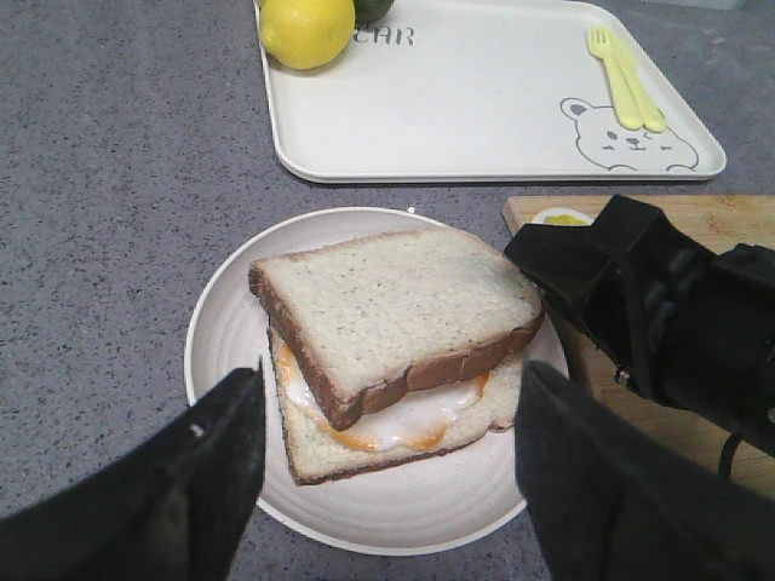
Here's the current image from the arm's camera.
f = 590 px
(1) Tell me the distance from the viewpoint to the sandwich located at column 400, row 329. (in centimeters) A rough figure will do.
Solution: 29 centimeters
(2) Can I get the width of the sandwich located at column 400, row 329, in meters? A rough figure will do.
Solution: 0.14 meters
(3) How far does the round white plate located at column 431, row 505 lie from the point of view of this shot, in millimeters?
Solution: 284 millimeters
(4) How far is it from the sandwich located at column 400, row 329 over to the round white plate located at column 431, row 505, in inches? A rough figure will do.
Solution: 3 inches
